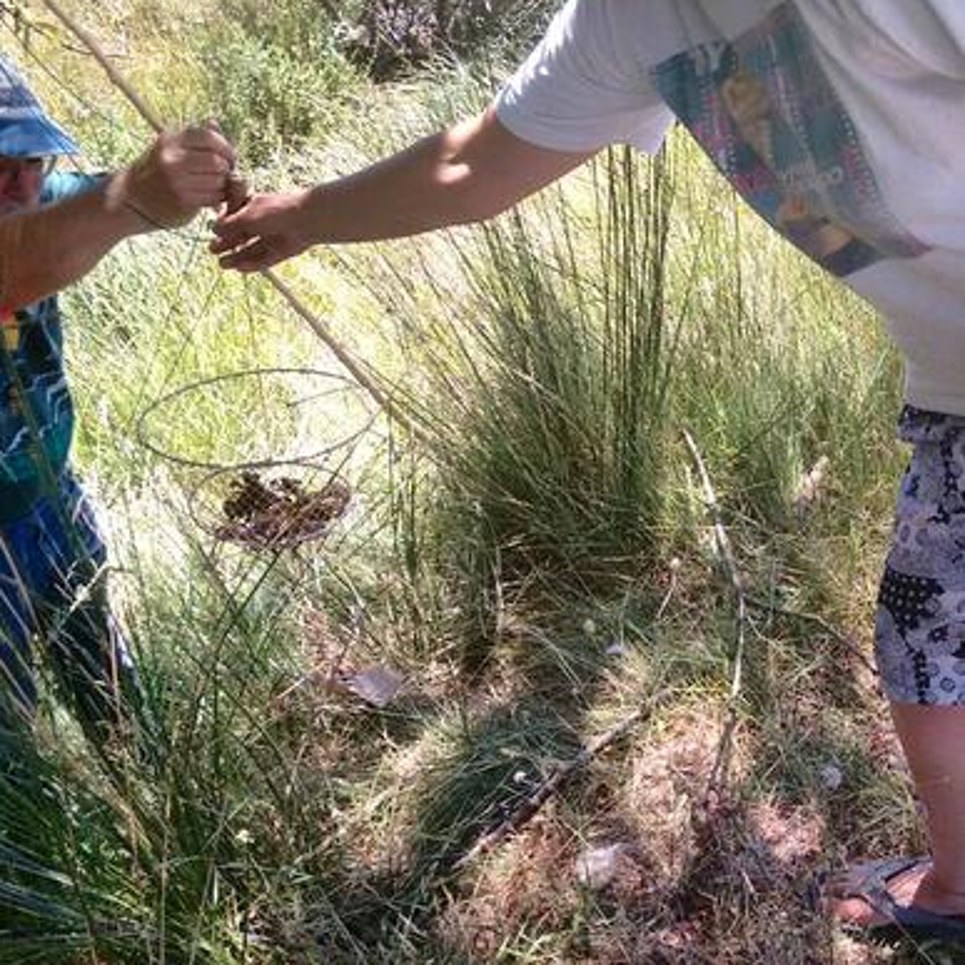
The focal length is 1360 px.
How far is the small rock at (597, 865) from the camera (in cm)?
204.1
